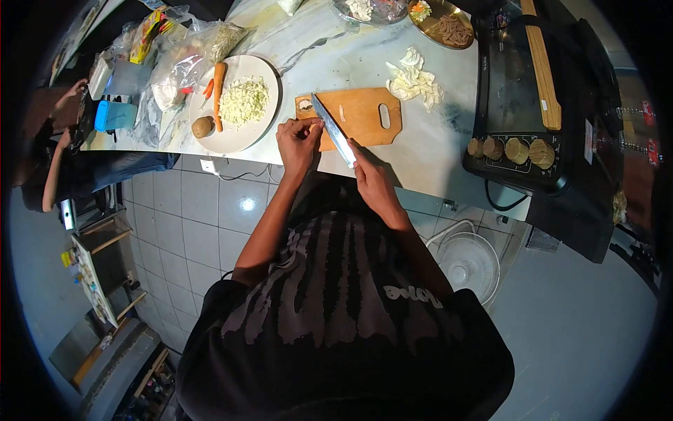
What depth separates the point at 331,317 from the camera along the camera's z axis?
0.696ft

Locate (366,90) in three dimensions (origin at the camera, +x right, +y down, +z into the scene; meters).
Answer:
(0.059, -0.278, 0.415)

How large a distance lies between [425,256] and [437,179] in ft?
0.656

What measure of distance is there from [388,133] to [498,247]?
181.0 cm

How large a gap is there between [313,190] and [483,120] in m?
0.519

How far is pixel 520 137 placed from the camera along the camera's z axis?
0.255 meters

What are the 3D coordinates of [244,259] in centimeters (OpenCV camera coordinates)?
(-19.1, 8.5, 40.1)

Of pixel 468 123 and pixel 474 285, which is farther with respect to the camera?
pixel 474 285

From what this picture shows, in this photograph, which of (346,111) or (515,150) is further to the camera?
(346,111)

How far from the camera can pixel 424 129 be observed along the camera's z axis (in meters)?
0.455

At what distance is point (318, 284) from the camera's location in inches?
9.94

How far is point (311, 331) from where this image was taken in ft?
0.606

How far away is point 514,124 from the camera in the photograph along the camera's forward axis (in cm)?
40.0

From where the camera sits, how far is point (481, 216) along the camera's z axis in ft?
4.677

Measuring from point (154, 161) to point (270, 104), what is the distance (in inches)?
57.15

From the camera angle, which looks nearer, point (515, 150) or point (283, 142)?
point (515, 150)

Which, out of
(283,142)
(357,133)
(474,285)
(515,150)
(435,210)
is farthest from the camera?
(435,210)

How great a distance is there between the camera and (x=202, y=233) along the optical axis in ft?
5.123

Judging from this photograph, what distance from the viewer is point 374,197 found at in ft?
1.346

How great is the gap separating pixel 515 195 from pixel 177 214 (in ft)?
7.226

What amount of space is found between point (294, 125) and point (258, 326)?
0.372 m

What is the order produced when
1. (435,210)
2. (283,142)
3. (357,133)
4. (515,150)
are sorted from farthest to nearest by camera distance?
(435,210) → (357,133) → (283,142) → (515,150)

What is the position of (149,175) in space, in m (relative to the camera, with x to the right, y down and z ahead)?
(-1.736, -0.376, 1.369)
